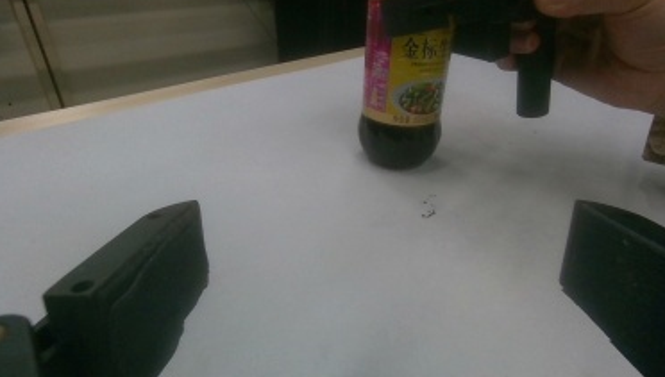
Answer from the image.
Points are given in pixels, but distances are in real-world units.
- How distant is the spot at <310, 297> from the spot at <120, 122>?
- 274mm.
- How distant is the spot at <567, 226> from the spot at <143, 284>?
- 267mm.
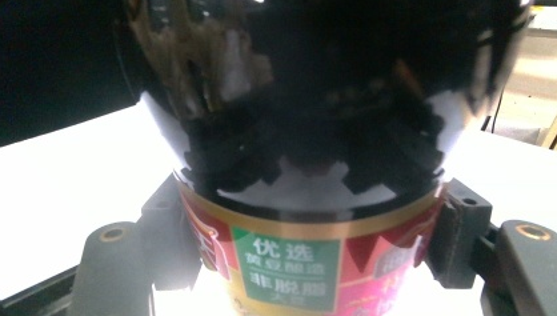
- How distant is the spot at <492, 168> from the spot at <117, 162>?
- 391mm.
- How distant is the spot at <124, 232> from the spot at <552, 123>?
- 1449mm.
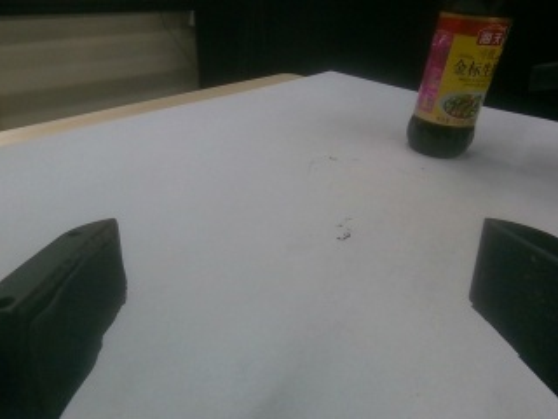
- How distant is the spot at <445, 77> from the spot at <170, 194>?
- 277mm.
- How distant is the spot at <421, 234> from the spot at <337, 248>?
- 68mm.
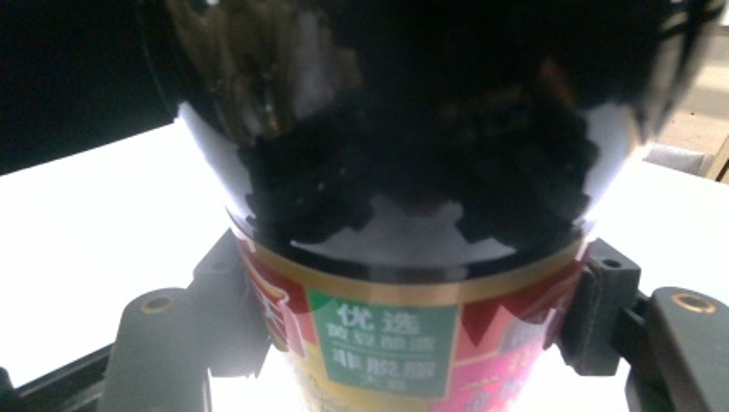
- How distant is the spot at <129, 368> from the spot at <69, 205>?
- 318mm.
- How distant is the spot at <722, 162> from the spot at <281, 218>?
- 1457mm.
